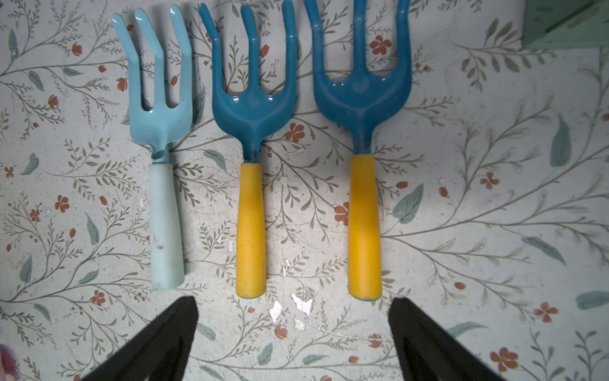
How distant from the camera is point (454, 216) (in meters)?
0.172

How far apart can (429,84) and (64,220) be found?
1.199 ft

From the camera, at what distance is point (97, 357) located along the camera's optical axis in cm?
22.6

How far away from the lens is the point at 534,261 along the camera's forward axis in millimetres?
166

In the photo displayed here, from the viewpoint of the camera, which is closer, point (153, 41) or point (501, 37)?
point (501, 37)

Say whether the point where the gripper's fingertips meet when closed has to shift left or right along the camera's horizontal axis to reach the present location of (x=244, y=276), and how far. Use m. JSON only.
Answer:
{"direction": "left", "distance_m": 0.042}

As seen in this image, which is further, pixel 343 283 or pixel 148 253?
pixel 148 253

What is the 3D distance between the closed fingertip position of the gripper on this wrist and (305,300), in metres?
0.108

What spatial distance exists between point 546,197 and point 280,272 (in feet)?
0.712

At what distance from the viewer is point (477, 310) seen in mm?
174

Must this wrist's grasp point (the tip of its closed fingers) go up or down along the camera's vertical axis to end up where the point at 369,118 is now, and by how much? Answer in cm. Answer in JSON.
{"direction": "up", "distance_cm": 9.9}

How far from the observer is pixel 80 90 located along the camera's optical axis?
0.691 ft

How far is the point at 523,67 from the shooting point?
0.521 ft

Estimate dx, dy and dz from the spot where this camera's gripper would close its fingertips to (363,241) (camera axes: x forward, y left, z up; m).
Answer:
(0.067, -0.050, 0.013)

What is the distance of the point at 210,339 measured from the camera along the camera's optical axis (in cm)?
20.8

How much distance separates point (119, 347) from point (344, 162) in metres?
0.287

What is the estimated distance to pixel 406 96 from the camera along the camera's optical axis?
158mm

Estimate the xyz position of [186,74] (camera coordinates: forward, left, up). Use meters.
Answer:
(0.189, 0.096, 0.093)

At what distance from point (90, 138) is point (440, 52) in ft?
1.062

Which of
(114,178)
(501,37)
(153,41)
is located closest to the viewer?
(501,37)

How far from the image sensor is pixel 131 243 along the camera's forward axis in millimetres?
213

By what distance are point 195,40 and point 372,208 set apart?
20.5cm

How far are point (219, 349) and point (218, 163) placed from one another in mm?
168

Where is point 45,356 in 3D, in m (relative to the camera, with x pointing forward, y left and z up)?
(0.235, 0.275, -0.174)

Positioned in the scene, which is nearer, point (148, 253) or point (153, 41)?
point (153, 41)

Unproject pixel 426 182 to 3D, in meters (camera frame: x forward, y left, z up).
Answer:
(0.173, -0.106, 0.003)

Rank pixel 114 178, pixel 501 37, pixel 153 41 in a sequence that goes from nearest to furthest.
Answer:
pixel 501 37
pixel 153 41
pixel 114 178
